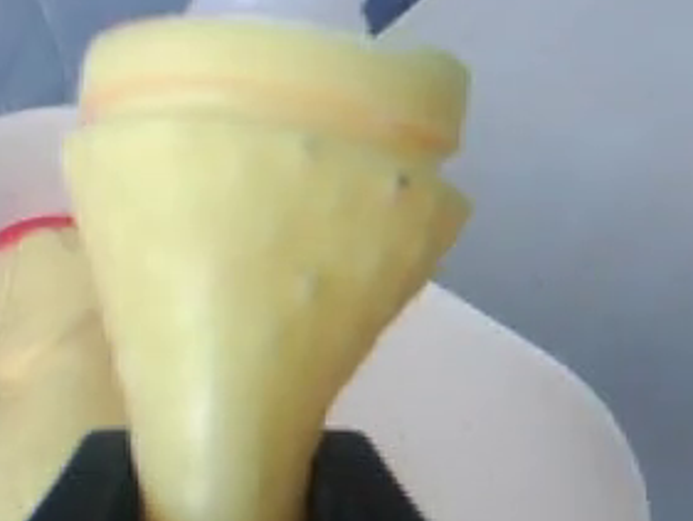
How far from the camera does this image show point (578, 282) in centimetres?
47.6

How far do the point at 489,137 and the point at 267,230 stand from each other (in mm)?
451

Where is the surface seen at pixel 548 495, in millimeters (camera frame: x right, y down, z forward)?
(45, 53, 286)

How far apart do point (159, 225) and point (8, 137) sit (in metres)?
0.280

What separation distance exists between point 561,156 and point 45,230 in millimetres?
251

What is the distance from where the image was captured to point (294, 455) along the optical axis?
105 mm

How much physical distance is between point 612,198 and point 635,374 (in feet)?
0.296

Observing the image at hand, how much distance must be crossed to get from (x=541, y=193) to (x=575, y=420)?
25.6 cm

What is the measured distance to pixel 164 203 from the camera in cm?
10.4

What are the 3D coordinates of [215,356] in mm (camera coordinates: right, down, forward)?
(-11, 8, 104)

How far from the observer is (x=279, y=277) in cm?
10.4

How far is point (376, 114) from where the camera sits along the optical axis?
0.108 m

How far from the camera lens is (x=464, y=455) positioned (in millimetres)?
317

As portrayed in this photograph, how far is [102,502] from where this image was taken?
0.311 feet

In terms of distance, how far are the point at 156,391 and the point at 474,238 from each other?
0.403m

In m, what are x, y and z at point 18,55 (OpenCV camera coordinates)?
(-0.162, -0.101, 0.582)

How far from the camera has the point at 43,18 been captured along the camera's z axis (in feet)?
1.917

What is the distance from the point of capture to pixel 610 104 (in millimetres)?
548
